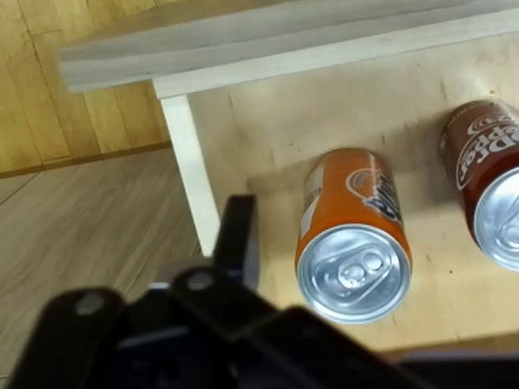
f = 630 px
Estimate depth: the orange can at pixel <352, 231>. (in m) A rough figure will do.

0.29 metres.

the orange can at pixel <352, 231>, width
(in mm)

50 millimetres.

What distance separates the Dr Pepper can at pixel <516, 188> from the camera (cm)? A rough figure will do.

28 centimetres.

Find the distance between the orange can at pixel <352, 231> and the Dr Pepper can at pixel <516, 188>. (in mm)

76 millimetres.

